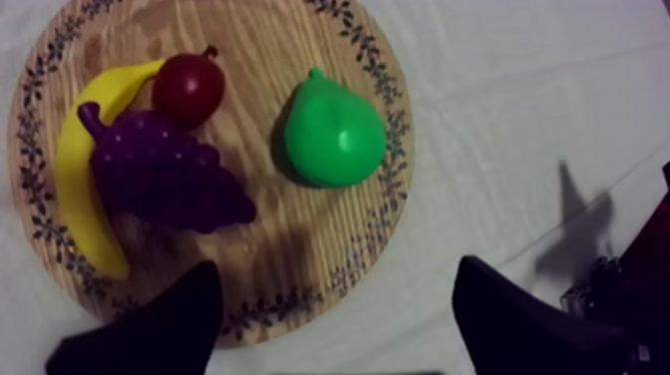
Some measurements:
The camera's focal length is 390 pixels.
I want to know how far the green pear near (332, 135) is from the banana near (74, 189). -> around 17 cm
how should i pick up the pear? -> grip it gently around its wide round body so it doesn't roll or slip.
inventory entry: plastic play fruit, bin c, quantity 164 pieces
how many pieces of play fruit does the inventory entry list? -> the entry lists 164 pieces.
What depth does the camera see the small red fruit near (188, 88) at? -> around 23 cm
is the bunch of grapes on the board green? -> no, the grapes are purple
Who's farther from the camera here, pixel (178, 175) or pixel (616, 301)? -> pixel (616, 301)
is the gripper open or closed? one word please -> open
